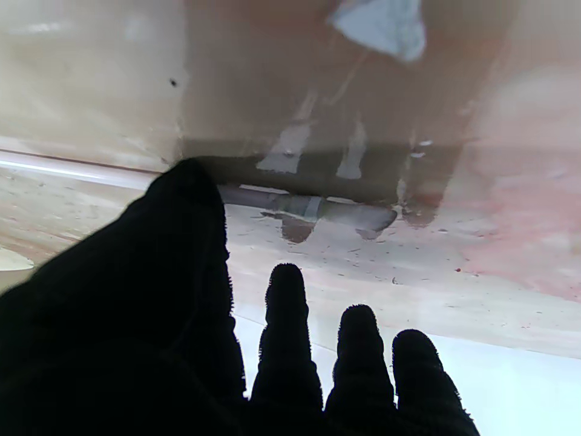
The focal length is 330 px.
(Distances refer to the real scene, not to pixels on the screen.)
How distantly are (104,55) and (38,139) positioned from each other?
6.2 centimetres

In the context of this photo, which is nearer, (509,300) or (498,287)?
(498,287)

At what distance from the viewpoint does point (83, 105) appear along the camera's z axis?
8.3 centimetres

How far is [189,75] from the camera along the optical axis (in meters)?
0.067

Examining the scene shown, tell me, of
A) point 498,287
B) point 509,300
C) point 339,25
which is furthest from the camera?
point 509,300

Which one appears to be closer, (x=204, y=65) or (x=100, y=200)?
(x=204, y=65)

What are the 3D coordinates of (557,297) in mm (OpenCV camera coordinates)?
(139, 42, 178)

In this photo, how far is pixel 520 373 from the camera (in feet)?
1.241

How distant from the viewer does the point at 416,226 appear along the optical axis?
0.120 meters

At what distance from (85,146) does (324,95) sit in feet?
0.272

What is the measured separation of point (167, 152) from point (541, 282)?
0.173 metres

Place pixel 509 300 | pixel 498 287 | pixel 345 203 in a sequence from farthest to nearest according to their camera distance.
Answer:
pixel 509 300, pixel 498 287, pixel 345 203

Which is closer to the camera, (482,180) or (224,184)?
(482,180)

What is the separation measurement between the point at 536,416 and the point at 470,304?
0.239 meters

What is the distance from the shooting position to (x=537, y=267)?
0.468 ft

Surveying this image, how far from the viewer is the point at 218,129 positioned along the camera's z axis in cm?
8.3

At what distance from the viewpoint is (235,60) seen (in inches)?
2.43

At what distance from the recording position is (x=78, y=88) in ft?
0.250

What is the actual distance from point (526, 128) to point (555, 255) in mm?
84

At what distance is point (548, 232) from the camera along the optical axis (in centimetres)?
11.0

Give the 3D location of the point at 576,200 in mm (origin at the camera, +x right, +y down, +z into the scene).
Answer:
(75, -5, 90)

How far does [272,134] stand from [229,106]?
13 millimetres

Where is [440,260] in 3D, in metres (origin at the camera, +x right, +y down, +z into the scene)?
(0.068, 0.019, 0.153)
